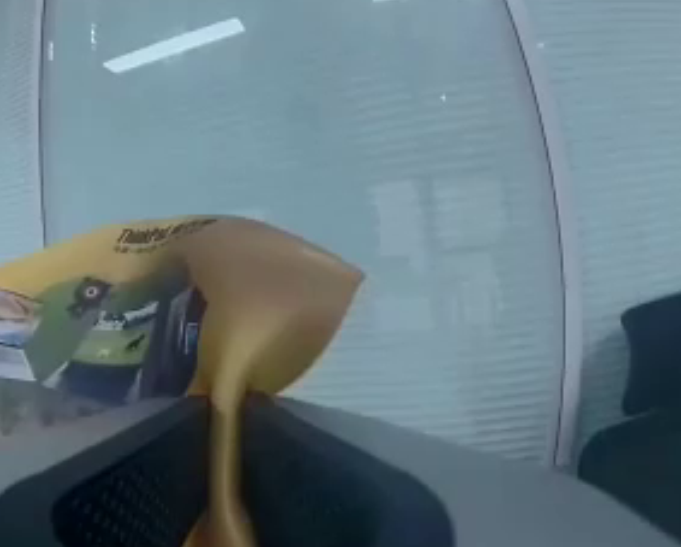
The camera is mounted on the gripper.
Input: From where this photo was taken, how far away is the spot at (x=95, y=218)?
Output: roughly 64.0 cm
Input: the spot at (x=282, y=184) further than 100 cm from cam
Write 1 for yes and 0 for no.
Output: 0
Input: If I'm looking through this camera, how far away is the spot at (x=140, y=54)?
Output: roughly 59.2 cm
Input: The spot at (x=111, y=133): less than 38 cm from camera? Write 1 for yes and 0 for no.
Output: 0
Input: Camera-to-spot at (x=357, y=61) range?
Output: roughly 58.6 cm
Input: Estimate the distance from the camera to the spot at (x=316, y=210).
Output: roughly 62.2 cm
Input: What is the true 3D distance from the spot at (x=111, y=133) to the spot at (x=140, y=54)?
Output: roughly 18.7 cm
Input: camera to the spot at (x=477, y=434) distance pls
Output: roughly 65.9 cm
